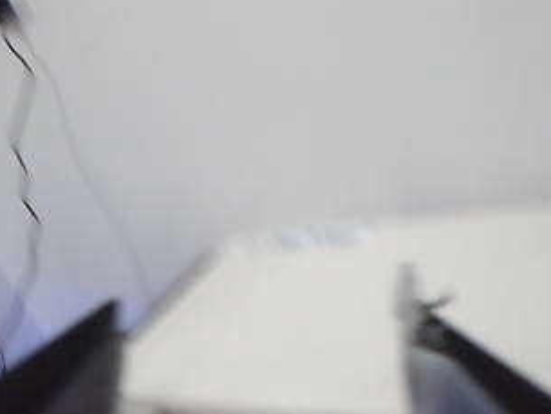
Prompt: Could you estimate how much farther the point at <212, 163> is from the camera than the point at <492, 138>? Use millimetres. Format: JSON
Response: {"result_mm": 220}

Prompt: What's the distance between the oven at pixel <506, 293> and the point at <212, 163>? Use millimetres. Format: JSON
Response: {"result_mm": 681}

Prompt: Q: distance between the point at <492, 138> and the point at <506, 270>? Use millimetres. Format: JSON
Response: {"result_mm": 421}

Prompt: Depth check: which is nearer the camera, the point at <250, 159> or the oven at pixel <506, 293>? Format: JSON
Response: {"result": "oven at pixel <506, 293>"}

